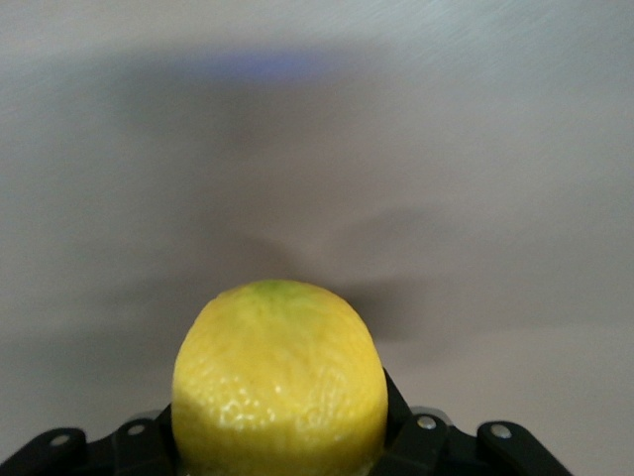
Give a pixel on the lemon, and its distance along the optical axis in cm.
<279, 381>, 9.8 cm
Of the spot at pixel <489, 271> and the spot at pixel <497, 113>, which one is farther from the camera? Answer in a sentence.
I'd go with the spot at pixel <489, 271>.
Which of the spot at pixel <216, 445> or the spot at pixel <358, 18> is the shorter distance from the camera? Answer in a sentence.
That would be the spot at pixel <216, 445>.
